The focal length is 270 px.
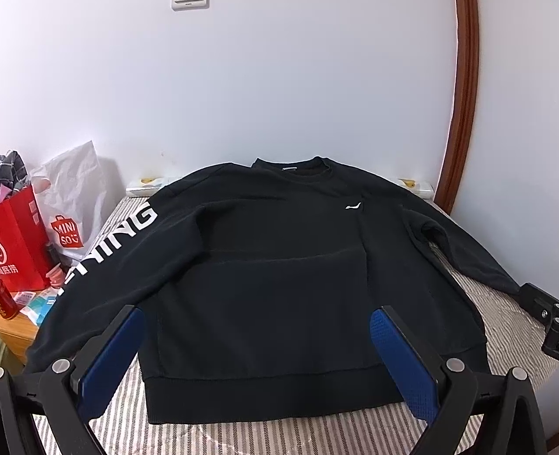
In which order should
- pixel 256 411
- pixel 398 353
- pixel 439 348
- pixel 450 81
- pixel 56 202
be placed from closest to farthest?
pixel 398 353
pixel 256 411
pixel 439 348
pixel 56 202
pixel 450 81

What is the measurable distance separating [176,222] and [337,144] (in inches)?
18.15

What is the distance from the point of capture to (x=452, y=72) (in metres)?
0.620

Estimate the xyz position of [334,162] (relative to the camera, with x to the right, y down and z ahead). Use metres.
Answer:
(0.147, -0.171, 0.689)

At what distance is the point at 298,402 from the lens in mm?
251

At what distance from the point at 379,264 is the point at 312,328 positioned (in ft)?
0.650

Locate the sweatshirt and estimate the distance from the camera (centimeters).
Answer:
[263, 277], 42.6 centimeters

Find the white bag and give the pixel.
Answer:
(72, 207)

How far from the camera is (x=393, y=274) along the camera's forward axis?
453 mm

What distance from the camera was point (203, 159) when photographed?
0.659m

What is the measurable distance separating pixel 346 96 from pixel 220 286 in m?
0.560

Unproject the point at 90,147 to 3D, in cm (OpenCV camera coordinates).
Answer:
(-45.8, -20.0, 52.3)

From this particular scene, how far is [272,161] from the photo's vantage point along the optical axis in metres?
0.692

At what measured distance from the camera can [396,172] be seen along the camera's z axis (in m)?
0.764

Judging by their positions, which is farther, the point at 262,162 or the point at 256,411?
the point at 262,162

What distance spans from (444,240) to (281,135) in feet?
1.530

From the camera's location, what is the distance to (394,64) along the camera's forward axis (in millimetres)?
600

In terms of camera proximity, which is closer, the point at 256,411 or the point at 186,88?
the point at 256,411

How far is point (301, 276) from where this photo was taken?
0.434 metres
